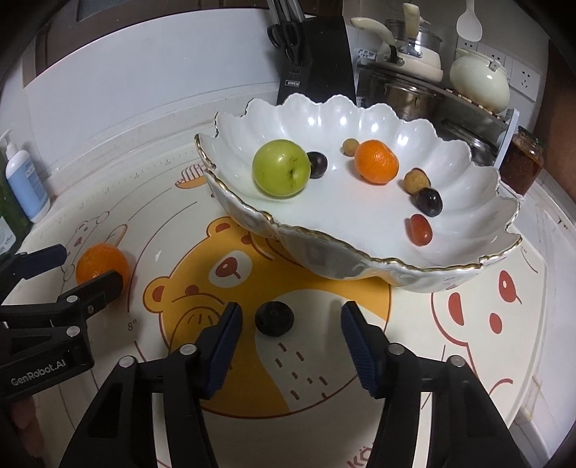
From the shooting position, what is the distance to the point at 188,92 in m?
0.308

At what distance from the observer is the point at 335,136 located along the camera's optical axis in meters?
0.257

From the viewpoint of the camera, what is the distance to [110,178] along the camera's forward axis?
0.245 meters

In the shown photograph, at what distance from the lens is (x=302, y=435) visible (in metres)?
0.084

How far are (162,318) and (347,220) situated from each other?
158 millimetres

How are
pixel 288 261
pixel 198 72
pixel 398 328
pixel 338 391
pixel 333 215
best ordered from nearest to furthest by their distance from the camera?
pixel 338 391 < pixel 398 328 < pixel 288 261 < pixel 333 215 < pixel 198 72

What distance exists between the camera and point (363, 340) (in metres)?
0.077

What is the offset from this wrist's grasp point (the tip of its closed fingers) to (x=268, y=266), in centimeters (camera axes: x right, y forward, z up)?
(-1.7, 2.5, 2.3)

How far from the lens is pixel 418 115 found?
382mm

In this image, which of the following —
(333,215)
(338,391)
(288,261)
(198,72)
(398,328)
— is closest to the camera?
(338,391)

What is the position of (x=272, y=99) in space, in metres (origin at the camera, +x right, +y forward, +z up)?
(-0.040, 0.406, 0.323)

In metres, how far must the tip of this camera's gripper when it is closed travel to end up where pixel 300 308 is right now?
0.007

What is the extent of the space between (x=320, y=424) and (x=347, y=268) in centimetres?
8.4

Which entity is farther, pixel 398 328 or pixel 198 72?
pixel 198 72

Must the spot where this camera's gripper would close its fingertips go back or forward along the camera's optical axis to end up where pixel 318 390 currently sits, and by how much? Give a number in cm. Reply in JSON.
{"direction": "back", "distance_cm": 2.8}

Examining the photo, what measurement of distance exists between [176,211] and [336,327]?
0.173 metres

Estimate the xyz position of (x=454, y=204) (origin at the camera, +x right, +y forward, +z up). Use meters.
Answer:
(0.172, 0.184, 0.046)

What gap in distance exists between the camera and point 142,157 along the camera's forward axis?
27.9 cm

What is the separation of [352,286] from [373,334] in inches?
2.56

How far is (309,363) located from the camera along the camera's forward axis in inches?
4.39

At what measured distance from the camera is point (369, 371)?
0.212 feet

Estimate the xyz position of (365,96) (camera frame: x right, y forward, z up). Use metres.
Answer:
(0.195, 0.456, 0.394)

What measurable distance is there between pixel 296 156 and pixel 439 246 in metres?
0.139

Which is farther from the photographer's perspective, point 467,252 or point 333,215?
point 333,215

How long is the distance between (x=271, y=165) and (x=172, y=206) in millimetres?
112

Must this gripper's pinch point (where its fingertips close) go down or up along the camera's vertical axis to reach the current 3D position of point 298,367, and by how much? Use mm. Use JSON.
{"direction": "down", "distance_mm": 30}
